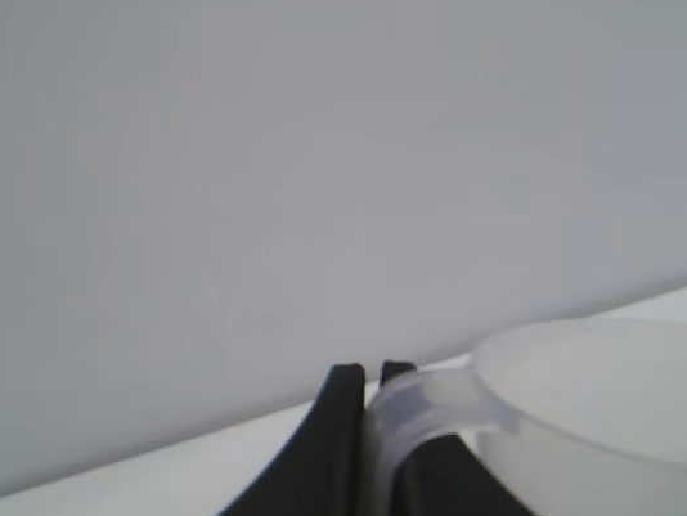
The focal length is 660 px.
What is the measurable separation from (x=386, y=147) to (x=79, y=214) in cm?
14.8

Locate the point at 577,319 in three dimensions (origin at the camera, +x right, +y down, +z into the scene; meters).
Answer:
(0.138, 0.037, 0.389)

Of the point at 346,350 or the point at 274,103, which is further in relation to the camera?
the point at 346,350

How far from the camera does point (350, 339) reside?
0.378 metres

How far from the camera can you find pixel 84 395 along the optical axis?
35.4 centimetres

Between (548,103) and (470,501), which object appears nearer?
(470,501)

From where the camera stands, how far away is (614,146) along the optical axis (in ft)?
1.189

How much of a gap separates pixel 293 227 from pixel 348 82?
0.078 m

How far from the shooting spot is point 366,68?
30.8 centimetres

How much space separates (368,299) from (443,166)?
3.31 inches

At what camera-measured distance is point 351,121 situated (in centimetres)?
32.0

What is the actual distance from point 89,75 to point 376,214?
5.85 inches

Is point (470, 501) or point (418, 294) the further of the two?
point (418, 294)

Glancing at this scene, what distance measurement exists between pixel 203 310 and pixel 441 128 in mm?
154

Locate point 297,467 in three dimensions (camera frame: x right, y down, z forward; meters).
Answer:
(-0.006, 0.027, 0.085)

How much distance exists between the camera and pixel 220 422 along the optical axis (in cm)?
38.0

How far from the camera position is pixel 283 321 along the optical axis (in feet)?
1.191

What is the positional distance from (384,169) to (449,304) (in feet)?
0.312

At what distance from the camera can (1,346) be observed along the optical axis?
1.088 ft

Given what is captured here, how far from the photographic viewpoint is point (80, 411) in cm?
35.7

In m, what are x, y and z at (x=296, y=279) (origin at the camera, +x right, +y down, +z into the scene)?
(-0.025, 0.012, 0.354)

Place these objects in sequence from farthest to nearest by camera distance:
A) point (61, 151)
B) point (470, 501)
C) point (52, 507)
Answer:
point (52, 507) > point (61, 151) > point (470, 501)

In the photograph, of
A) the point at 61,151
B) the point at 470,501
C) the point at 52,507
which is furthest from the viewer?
the point at 52,507
